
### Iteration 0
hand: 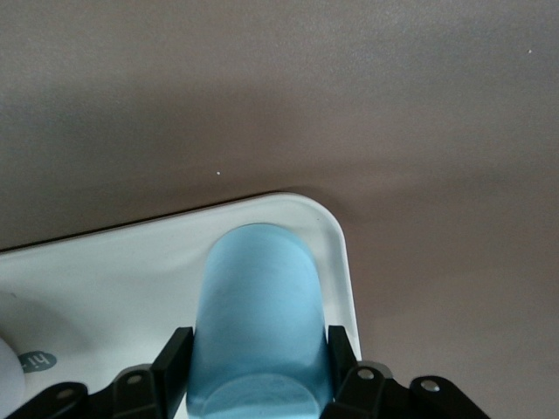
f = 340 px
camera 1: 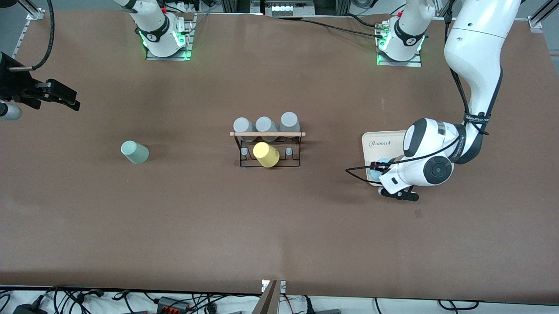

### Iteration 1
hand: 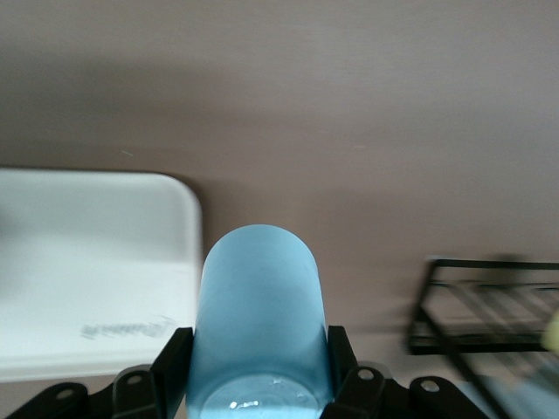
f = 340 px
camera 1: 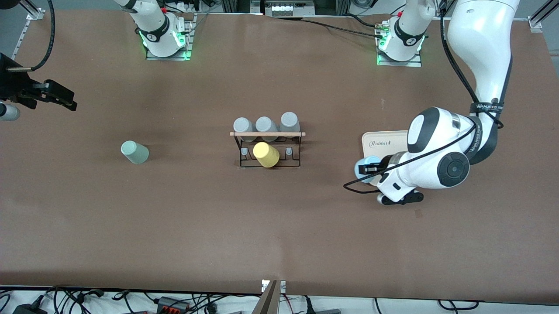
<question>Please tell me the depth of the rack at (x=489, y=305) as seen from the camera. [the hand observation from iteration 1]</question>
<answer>The depth of the rack at (x=489, y=305) is 41.5cm.</answer>
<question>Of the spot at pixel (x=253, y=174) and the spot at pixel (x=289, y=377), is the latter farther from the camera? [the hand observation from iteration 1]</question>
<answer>no</answer>
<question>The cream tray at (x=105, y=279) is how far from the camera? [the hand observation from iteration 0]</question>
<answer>In camera coordinates, the cream tray at (x=105, y=279) has a depth of 19.4cm.</answer>
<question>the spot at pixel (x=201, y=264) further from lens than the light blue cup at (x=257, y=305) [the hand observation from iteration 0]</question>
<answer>yes</answer>
